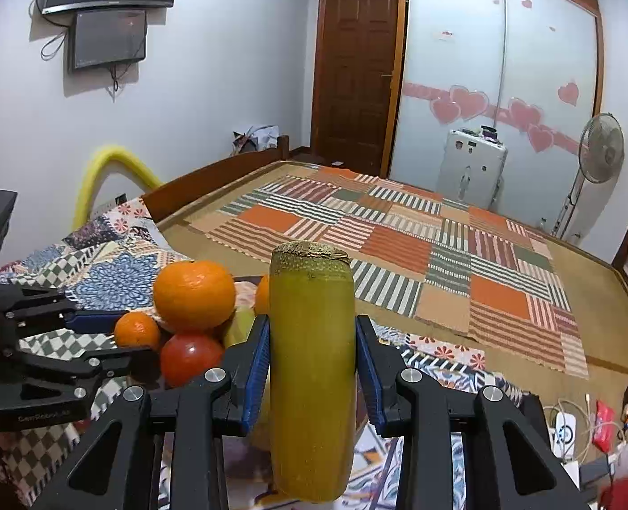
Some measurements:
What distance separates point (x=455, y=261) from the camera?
69.2 cm

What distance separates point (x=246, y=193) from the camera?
98.2 cm

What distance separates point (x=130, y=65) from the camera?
86.9 cm

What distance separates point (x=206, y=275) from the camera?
17.5 cm

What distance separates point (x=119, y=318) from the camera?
16.9 cm

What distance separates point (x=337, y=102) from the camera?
237.6 cm

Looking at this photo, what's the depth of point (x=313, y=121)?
258.8 cm

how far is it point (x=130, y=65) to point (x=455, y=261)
158.4 cm

